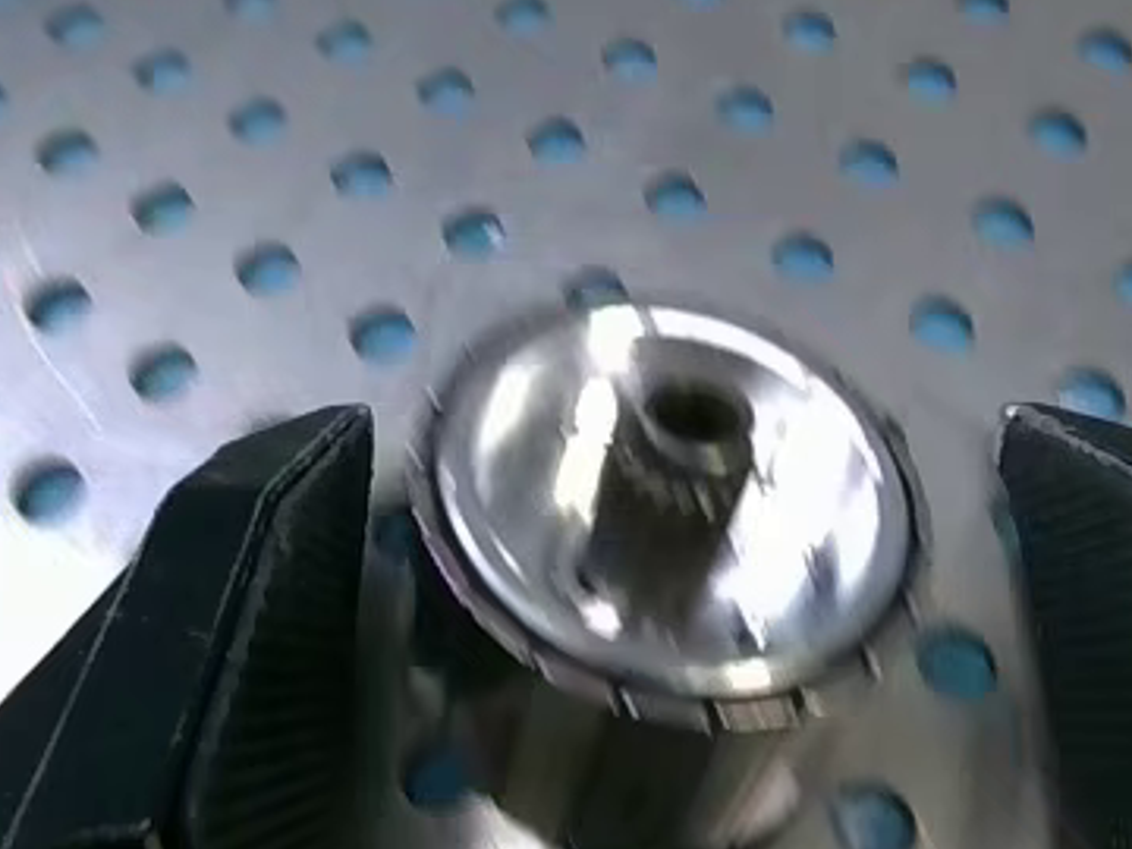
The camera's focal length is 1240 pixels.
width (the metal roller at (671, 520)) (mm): 33
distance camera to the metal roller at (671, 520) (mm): 84
